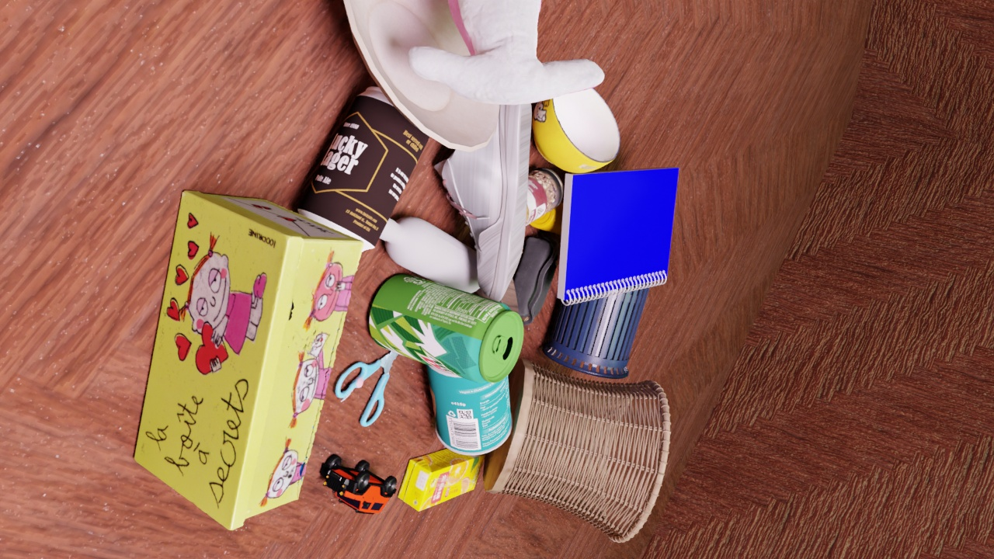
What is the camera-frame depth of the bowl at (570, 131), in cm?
87.7
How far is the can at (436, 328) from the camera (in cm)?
72.8
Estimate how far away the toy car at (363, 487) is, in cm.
78.5
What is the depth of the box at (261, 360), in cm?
53.3
